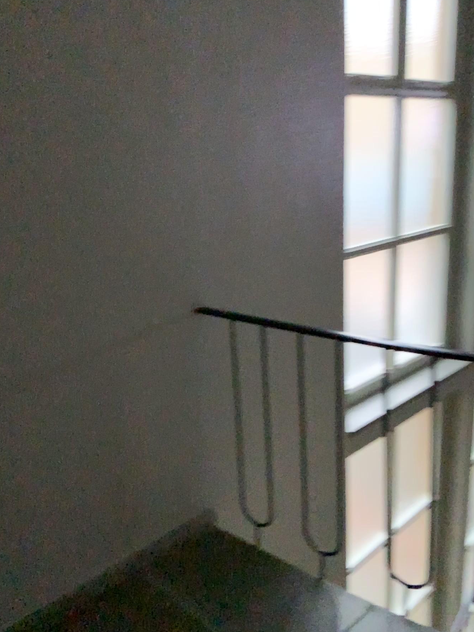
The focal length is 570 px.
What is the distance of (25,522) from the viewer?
1746 millimetres

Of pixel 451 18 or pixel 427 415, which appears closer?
pixel 451 18

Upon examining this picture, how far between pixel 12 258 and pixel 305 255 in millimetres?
1298

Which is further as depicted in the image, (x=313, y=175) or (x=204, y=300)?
(x=313, y=175)

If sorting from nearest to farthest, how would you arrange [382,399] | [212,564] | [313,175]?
[212,564], [313,175], [382,399]

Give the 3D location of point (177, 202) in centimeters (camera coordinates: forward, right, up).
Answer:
(196, -21, 39)

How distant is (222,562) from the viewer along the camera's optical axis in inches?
81.8

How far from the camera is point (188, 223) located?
6.58ft

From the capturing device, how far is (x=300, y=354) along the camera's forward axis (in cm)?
202

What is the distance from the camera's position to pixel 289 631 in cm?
176

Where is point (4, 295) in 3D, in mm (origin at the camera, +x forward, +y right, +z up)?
(1584, -653, 57)

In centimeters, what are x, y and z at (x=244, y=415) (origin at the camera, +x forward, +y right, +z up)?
(235, 3, -41)

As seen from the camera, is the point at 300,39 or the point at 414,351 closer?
the point at 300,39

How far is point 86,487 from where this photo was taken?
1.88m

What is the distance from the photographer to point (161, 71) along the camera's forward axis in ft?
6.00

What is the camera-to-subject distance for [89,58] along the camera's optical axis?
65.1 inches

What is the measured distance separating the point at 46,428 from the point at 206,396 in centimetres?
66

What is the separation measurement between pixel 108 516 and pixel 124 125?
1.31 metres

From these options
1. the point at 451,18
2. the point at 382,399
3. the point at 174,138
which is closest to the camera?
the point at 174,138

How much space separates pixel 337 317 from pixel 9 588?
5.72ft

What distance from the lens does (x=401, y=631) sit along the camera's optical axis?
176cm

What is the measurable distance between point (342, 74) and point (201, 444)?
1680 mm

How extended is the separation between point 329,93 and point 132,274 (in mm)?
1228
